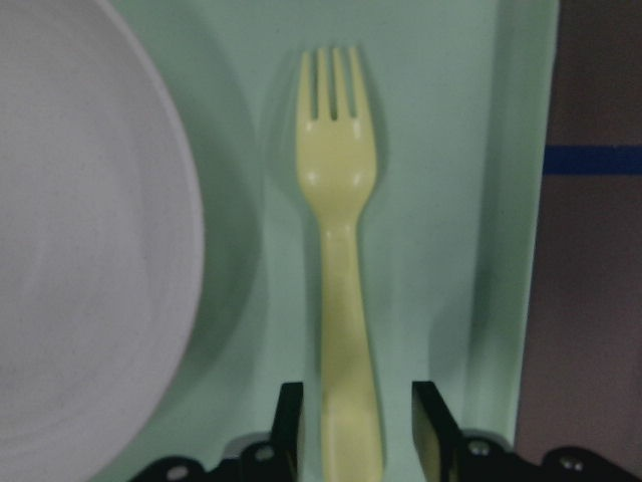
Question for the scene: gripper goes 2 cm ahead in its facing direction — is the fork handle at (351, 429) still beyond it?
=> No
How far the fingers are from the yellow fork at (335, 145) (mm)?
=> ~91 mm
